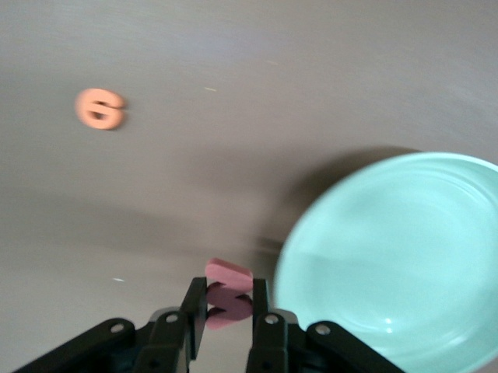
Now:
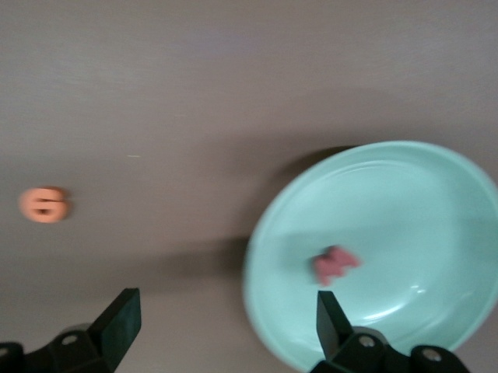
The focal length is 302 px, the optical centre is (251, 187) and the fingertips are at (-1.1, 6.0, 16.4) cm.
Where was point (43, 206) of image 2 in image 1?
[100, 110]
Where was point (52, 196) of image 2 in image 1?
[113, 102]
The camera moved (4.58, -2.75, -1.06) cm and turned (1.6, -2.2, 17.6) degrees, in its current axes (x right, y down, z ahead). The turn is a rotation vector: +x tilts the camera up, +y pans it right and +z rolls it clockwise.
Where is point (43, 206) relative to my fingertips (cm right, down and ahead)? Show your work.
In image 1: (100, 110)
Lens distortion: small
Without the rotation = (100, 110) rotated by (-1.6, 2.2, -17.6) degrees = (100, 166)
Disparity in x = 100 - 43 = 57 px
Pixels from centre = 100 - 251 = -151 px
Depth = (focal length * move right - pixels from centre * move ahead) / disparity = (302 * 4.58 - (-151) * (-1.06)) / 57 = (1383.16 - 160.06) / 57 = 1223.1 / 57 = 21.5 cm
Right of the camera ~ -15.0 cm
Down from the camera ~ 1.4 cm
Offset = (right, down, depth) - fingertips = (-15.0, 1.4, 21.5) - (-1.1, 6.0, 16.4) = (-13.9, -4.6, 5.1) cm
Would the fingertips close on that exact spot? no
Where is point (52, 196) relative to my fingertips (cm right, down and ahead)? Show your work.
In image 1: (113, 102)
Lens distortion: small
Without the rotation = (113, 102) rotated by (-1.6, 2.2, -17.6) degrees = (110, 155)
Disparity in x = 110 - 52 = 58 px
Pixels from centre = 110 - 251 = -141 px
Depth = (focal length * move right - pixels from centre * move ahead) / disparity = (302 * 4.58 - (-141) * (-1.06)) / 58 = (1383.16 - 149.46) / 58 = 1233.7 / 58 = 21.3 cm
Right of the camera = (x - centre x) * depth / focal length = (52 - 251) * 21.3 / 302 = -14.0 cm
Down from the camera = (y - centre y) * depth / focal length = (196 - 187) * 21.3 / 302 = 0.6 cm
Offset = (right, down, depth) - fingertips = (-14.0, 0.6, 21.3) - (-1.1, 6.0, 16.4) = (-12.9, -5.4, 4.9) cm
Would the fingertips close on that exact spot? no
